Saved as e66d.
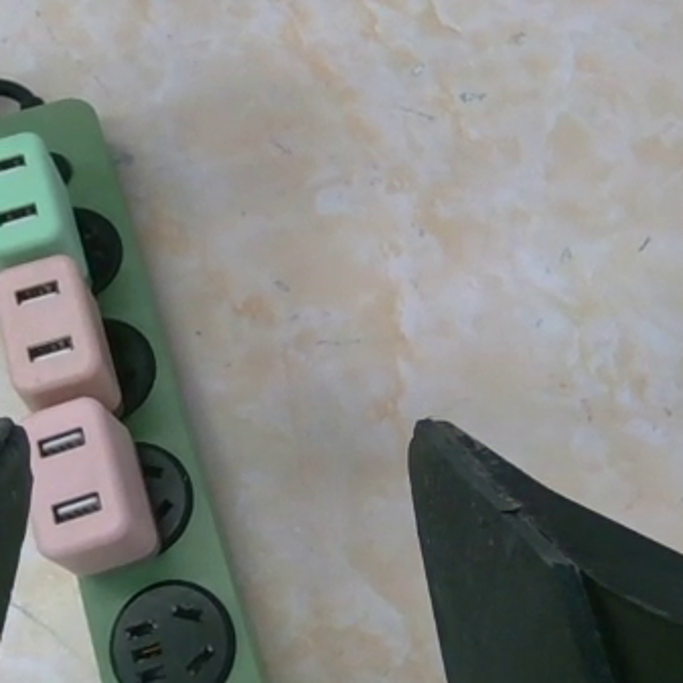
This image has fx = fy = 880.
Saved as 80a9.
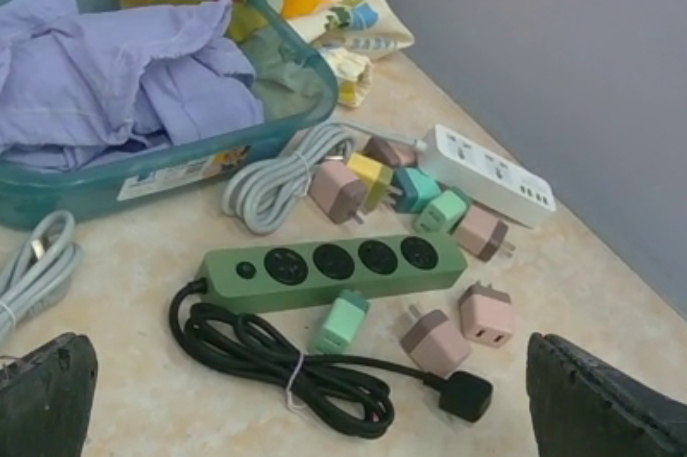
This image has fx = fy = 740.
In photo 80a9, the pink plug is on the right.
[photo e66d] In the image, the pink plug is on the left.
